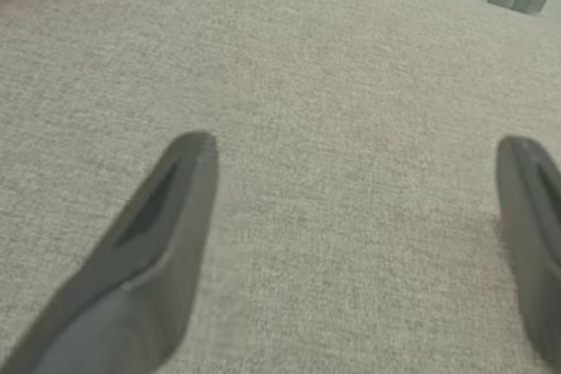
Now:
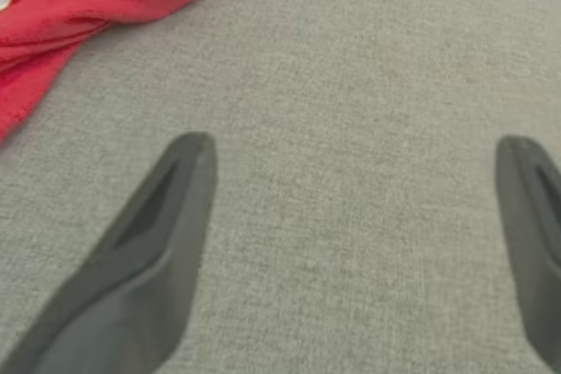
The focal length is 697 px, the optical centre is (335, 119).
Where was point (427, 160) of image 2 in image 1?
[270, 150]
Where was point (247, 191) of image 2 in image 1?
[71, 177]
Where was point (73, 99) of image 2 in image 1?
out of view
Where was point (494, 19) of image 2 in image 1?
[359, 12]
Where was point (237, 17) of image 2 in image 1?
out of view
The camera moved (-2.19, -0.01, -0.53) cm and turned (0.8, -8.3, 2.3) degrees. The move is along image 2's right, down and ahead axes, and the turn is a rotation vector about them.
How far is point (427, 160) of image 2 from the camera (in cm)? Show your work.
Match in image 1: (270, 150)
Lens distortion: small
Without the rotation = (270, 150) rotated by (-0.8, 8.3, -2.3) degrees = (373, 160)
Disparity in x = 373 - 427 = -54 px
Pixels from centre = 373 - 335 = 38 px
Depth = (focal length * move right - pixels from centre * move ahead) / disparity = (697 * (-2.19) - 38 * (-0.53)) / (-54) = (-1526.43 - (-20.14)) / (-54) = -1506.29 / (-54) = 27.9 cm
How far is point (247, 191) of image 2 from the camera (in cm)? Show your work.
Match in image 1: (71, 177)
Lens distortion: small
Without the rotation = (71, 177) rotated by (-0.8, 8.3, -2.3) degrees = (183, 192)
Disparity in x = 183 - 247 = -64 px
Pixels from centre = 183 - 335 = -152 px
Depth = (focal length * move right - pixels from centre * move ahead) / disparity = (697 * (-2.19) - (-152) * (-0.53)) / (-64) = (-1526.43 - 80.56) / (-64) = -1606.99 / (-64) = 25.1 cm
